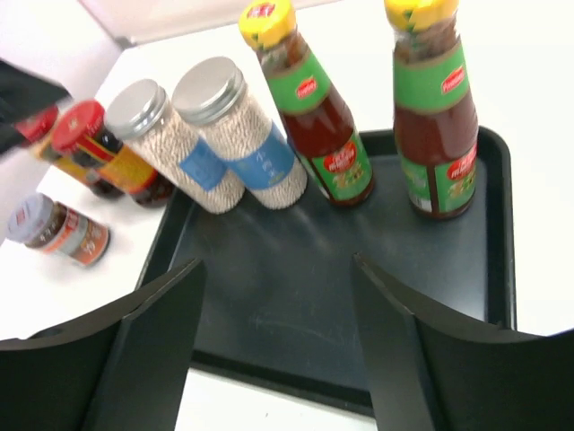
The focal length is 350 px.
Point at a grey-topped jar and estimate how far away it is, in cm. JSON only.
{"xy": [142, 118], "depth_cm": 28.3}
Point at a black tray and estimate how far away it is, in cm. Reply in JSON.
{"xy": [278, 329], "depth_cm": 31.1}
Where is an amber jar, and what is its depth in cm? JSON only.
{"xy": [81, 136], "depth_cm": 34.0}
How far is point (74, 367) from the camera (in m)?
0.061
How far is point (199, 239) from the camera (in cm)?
39.8
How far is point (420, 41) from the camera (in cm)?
16.6
